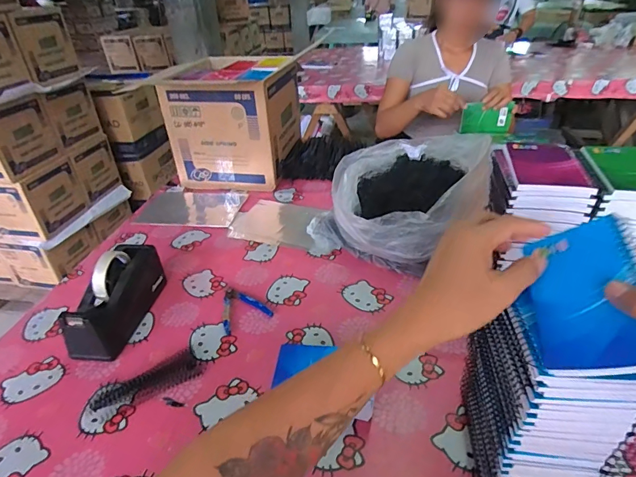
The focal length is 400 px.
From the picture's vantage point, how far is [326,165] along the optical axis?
1.14 meters

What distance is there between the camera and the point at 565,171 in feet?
1.61

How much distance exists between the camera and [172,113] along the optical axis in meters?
1.07

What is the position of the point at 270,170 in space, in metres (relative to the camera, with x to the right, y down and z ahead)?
(-0.131, -0.187, 1.091)

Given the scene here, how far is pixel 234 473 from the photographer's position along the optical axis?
27.6 cm

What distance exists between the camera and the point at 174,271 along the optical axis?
2.696ft

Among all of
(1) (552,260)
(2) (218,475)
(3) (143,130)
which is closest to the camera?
(2) (218,475)

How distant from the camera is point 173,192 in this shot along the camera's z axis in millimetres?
1185

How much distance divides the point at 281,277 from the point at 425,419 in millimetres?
380

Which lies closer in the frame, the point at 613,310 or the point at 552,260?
the point at 613,310

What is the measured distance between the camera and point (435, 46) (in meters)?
1.35

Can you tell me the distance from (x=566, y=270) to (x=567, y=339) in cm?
6.6

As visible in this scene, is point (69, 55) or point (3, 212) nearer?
point (3, 212)

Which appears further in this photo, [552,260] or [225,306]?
[225,306]

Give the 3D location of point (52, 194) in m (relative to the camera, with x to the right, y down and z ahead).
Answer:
(-1.303, -0.216, 1.963)

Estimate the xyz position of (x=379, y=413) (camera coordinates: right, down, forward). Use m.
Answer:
(0.083, 0.235, 0.539)

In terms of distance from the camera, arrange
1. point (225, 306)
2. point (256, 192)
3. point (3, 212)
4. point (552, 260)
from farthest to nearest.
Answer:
point (3, 212) → point (256, 192) → point (225, 306) → point (552, 260)

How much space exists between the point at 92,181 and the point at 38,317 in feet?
5.67

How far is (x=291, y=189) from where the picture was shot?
44.00 inches

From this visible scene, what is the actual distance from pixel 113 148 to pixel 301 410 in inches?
100.63

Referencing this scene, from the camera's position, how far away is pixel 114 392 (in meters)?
0.58

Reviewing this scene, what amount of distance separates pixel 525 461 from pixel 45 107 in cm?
242.0

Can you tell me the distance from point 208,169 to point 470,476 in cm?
96.6
